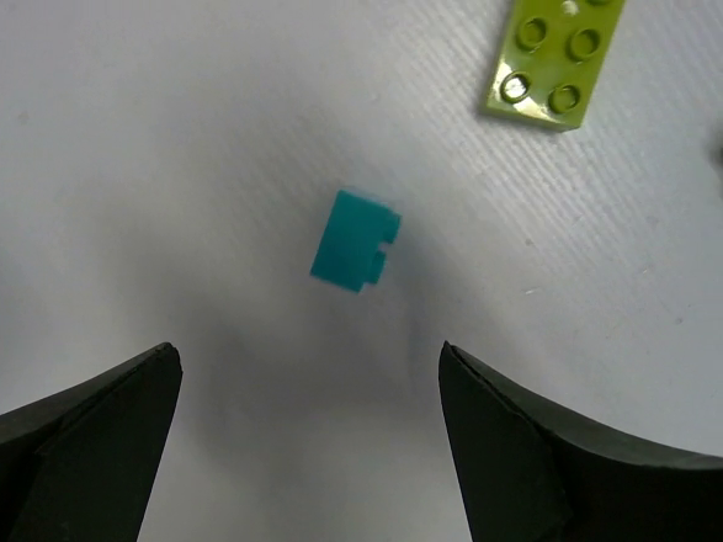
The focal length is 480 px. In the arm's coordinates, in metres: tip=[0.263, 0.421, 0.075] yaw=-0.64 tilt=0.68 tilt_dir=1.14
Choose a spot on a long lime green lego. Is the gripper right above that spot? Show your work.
Long lime green lego: at (557, 40)
Where the gripper would land: (337, 312)
Gap right in the image ≈ 0.071 m
Gap up in the image ≈ 0.097 m
Image right, in the arm's axes = (cos(yaw), sin(yaw)) = (cos(-0.64), sin(-0.64)) = (0.802, -0.597)
Image up, in the arm's axes = (-sin(yaw), cos(yaw)) = (0.597, 0.802)
Move = gap right × image right + gap up × image up = 0.071 × (0.802, -0.597) + 0.097 × (0.597, 0.802) = (0.115, 0.035) m
Target = tip + move = (0.263, 0.421) + (0.115, 0.035) = (0.378, 0.456) m
Length of the move = √(0.115² + 0.035²) = 0.120 m
Lined up (within 0.02 m)? 0.120 ≥ 0.02, so no
